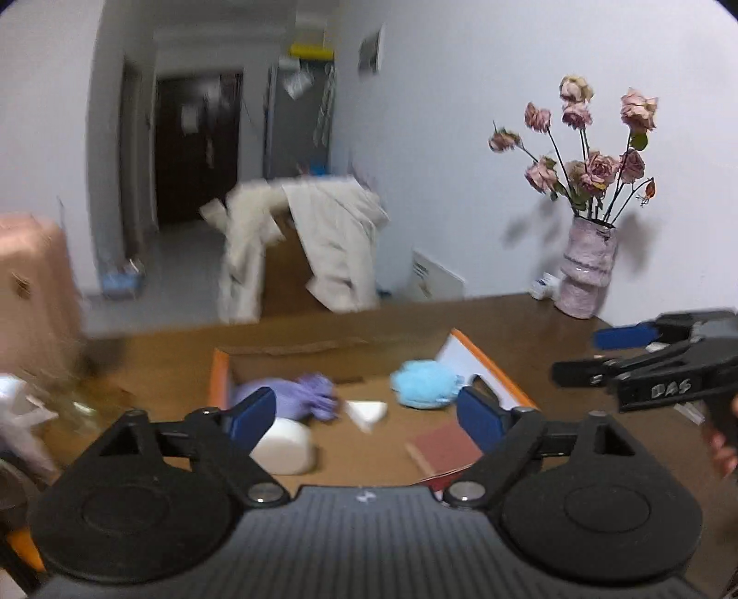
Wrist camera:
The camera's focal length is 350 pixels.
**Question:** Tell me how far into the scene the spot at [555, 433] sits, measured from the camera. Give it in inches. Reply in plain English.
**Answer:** In camera coordinates, the spot at [555, 433] has a depth of 3.2in.

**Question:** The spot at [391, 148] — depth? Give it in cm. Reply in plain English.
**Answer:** From where the picture was taken, the spot at [391, 148] is about 175.4cm away.

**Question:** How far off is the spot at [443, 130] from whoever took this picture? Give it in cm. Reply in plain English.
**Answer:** The spot at [443, 130] sits 129.5cm from the camera.

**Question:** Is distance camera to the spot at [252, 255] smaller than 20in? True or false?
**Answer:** false

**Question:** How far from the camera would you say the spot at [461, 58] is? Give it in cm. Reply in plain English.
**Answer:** From the viewpoint of this photo, the spot at [461, 58] is 108.3cm away.

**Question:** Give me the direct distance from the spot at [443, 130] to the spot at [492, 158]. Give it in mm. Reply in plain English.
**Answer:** A straight line from the spot at [443, 130] to the spot at [492, 158] would be 342mm long.

